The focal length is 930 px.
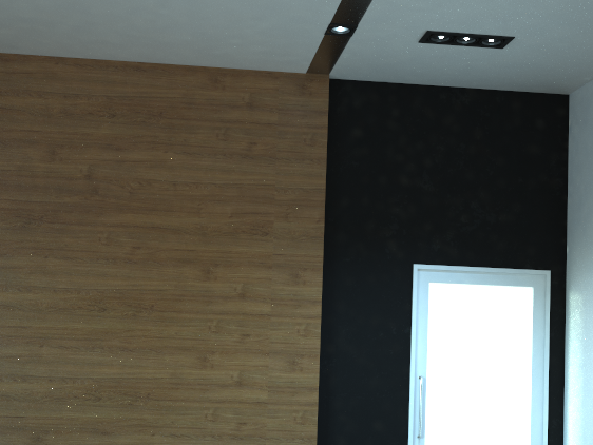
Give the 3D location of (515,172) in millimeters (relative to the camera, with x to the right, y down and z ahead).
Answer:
(1884, -426, 8166)

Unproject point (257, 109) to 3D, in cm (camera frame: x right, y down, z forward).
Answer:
(-32, -94, 784)

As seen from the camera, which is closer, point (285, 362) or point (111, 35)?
point (111, 35)

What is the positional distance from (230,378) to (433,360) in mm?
1733

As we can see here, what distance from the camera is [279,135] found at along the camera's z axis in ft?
25.7

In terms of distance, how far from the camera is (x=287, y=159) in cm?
781

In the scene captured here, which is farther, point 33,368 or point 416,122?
point 416,122

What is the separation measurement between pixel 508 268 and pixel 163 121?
10.4ft

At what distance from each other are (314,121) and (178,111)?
1.13 m

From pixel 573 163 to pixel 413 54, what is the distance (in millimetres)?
1843

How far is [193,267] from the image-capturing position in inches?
299

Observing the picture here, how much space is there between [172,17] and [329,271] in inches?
97.4

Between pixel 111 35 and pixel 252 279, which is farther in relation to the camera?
pixel 252 279

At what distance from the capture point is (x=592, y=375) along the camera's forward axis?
24.5 ft

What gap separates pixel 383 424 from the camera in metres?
7.73

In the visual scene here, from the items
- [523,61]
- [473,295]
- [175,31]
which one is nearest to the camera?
[175,31]

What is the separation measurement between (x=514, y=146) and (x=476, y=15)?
1979 millimetres

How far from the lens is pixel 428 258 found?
797 centimetres

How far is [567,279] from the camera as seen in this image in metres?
8.08

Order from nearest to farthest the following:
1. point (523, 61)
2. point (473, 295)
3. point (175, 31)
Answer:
point (175, 31) < point (523, 61) < point (473, 295)

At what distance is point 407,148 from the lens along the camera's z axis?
8068mm

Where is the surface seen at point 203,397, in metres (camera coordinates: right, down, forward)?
(-0.76, 1.41, 7.47)

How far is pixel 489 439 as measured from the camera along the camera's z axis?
25.8 ft
